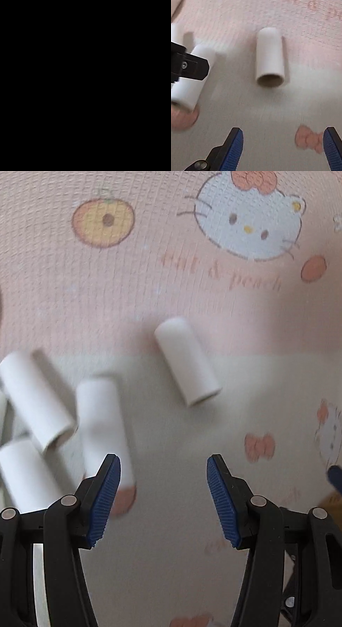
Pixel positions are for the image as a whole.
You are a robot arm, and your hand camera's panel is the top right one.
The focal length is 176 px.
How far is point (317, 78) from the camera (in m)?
0.347
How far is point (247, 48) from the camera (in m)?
0.357
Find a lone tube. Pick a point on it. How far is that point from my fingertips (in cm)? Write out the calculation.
Where the fingertips would meet: at (281, 131), depth ≈ 12.9 cm
Lone tube: at (269, 59), depth ≈ 30.6 cm
Ahead = object depth - fingertip depth = 30.6 - 12.9 = 17.7 cm
Right of the fingertips ≈ -2.0 cm
Down from the fingertips ≈ -7.7 cm
Total distance = √(ahead² + right² + down²) = √(17.7² + (-2.0)² + (-7.7)²) = 19.4 cm
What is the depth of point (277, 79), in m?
0.322
